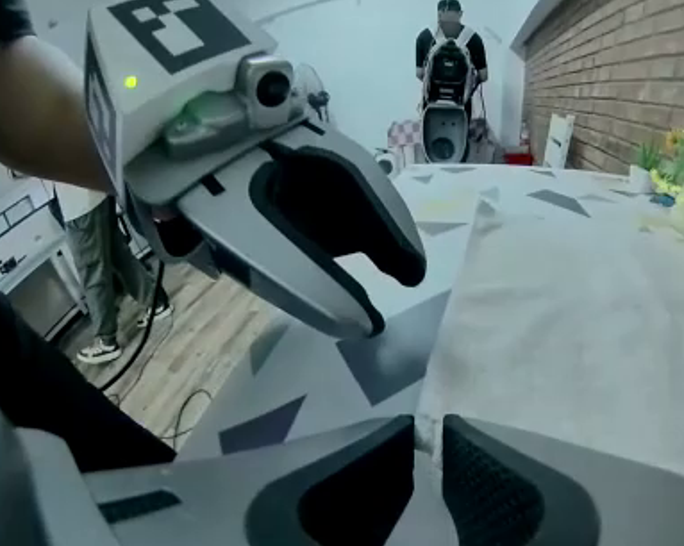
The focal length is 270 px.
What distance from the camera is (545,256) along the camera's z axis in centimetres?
21.5

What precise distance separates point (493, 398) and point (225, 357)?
4.697 ft

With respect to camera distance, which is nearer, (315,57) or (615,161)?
(615,161)

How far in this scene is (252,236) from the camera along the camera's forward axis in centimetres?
11.2

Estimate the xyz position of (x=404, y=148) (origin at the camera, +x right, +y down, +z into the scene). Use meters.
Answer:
(0.501, -1.111, 2.269)

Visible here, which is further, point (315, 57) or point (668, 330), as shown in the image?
point (315, 57)

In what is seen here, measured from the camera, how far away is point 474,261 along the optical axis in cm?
23.4

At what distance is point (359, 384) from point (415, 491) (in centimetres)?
6.9

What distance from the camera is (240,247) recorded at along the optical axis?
0.358ft

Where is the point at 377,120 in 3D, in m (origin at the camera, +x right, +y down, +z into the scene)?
(0.293, -1.595, 2.659)

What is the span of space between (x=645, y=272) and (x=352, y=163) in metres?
0.286

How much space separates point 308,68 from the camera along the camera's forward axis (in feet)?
8.876

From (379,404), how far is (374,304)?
0.092 meters

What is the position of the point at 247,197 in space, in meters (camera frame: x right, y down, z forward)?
(-0.041, -0.032, 0.119)

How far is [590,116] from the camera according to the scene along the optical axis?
0.645 metres

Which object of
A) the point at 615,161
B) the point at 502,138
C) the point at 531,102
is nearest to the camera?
the point at 615,161

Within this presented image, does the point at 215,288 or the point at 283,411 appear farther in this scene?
the point at 215,288

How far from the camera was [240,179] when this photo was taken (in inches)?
4.84

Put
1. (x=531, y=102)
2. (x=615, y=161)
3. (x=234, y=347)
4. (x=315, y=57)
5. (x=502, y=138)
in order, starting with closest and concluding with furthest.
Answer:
1. (x=615, y=161)
2. (x=234, y=347)
3. (x=531, y=102)
4. (x=502, y=138)
5. (x=315, y=57)

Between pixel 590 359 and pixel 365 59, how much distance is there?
10.436 feet

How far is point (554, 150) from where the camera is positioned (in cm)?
89.3

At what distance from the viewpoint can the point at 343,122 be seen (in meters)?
2.845

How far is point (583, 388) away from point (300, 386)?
0.567ft
